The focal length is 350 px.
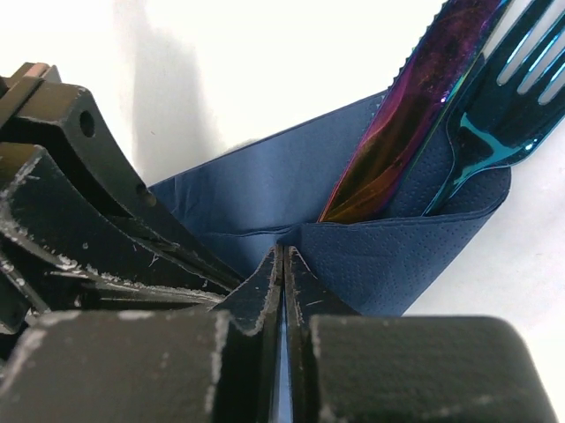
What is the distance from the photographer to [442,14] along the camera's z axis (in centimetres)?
9.4

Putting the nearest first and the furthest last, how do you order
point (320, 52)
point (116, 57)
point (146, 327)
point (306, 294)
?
point (146, 327), point (306, 294), point (320, 52), point (116, 57)

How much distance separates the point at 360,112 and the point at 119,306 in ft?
0.36

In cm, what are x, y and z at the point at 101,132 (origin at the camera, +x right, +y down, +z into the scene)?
(-6.1, -2.7, 11.2)

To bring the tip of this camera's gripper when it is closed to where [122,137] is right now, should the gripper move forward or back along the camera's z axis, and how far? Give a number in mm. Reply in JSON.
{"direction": "forward", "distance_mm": 33}

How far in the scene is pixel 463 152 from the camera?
103mm

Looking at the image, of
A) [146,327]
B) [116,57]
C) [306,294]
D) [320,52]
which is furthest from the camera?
[116,57]

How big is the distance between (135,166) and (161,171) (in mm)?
20

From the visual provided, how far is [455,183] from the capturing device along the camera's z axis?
0.11 metres

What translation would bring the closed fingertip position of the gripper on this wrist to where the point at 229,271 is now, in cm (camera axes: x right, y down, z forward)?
(-2.4, 0.9, 0.4)

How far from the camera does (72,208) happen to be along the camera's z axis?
0.310 ft

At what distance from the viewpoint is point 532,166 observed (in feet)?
0.32

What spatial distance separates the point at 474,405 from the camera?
2.9 cm

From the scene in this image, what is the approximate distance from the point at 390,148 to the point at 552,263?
60 mm

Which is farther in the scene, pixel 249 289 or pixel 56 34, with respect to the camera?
pixel 56 34

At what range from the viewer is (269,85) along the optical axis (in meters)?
0.13

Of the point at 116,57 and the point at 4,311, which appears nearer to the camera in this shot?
the point at 4,311

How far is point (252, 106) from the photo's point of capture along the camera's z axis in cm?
13.6

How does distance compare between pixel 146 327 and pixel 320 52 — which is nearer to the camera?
pixel 146 327

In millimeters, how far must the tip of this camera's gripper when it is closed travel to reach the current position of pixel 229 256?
35

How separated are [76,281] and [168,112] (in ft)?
0.28

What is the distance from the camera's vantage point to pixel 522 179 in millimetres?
100

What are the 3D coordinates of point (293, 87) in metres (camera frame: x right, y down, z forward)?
(0.003, -0.046, 0.125)

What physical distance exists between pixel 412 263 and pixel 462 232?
19 millimetres

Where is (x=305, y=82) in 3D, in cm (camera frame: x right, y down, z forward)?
(0.7, -4.7, 12.2)

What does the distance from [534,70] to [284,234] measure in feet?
0.33

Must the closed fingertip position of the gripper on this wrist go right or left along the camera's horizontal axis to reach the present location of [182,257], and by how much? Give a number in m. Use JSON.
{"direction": "left", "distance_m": 0.039}
